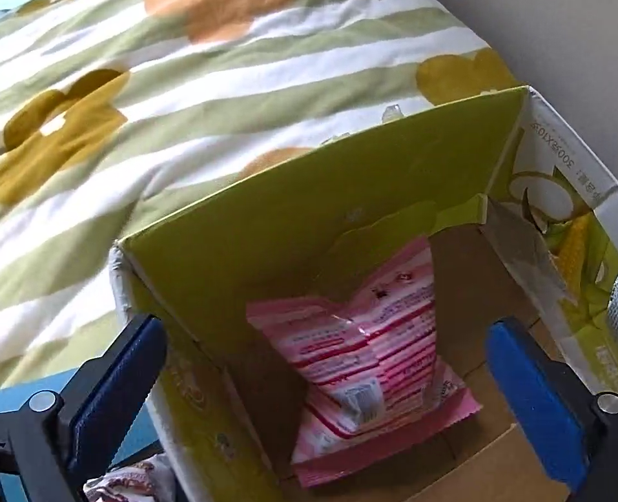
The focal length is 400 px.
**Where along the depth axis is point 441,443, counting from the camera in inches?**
About 9.4 inches.

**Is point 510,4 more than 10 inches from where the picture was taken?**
Yes.

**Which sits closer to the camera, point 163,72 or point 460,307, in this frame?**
That would be point 460,307.

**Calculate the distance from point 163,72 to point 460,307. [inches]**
That's roughly 22.7 inches.

